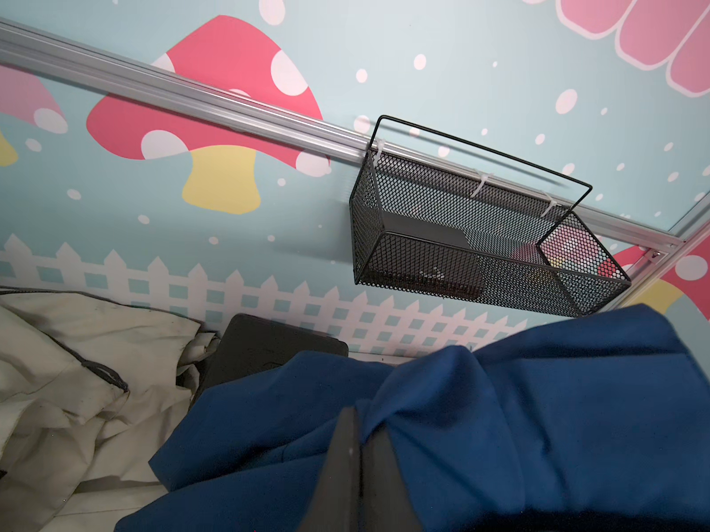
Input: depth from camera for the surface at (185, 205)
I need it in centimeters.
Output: 44.1 centimeters.
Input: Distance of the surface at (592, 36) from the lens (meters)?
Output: 0.375 meters.
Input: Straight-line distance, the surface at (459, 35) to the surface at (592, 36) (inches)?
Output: 7.2 inches.
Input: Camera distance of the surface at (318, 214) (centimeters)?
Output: 48.0 centimeters.
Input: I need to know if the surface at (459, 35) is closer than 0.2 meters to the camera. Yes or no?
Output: No.
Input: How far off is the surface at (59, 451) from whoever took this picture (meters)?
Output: 0.377 meters.
